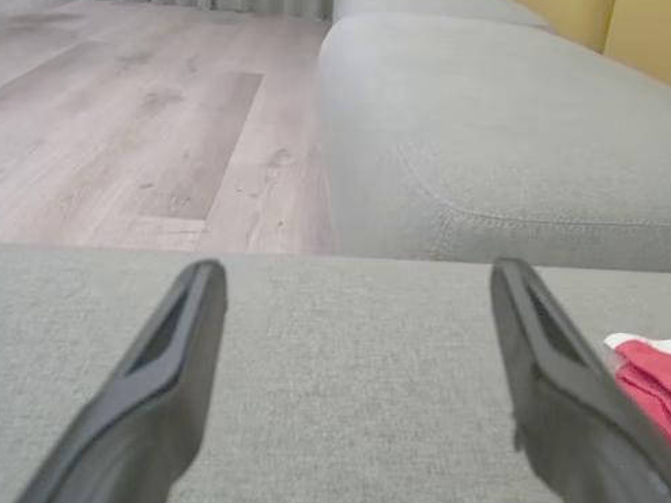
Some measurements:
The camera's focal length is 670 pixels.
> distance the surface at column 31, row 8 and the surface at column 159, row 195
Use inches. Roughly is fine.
84 in
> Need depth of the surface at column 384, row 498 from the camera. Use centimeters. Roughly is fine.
23 cm
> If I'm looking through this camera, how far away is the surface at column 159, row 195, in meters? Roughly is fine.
1.34 m
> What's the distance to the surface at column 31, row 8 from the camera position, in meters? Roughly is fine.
2.94 m
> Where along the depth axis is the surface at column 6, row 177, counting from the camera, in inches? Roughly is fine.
53 in
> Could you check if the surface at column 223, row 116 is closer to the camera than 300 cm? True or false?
True
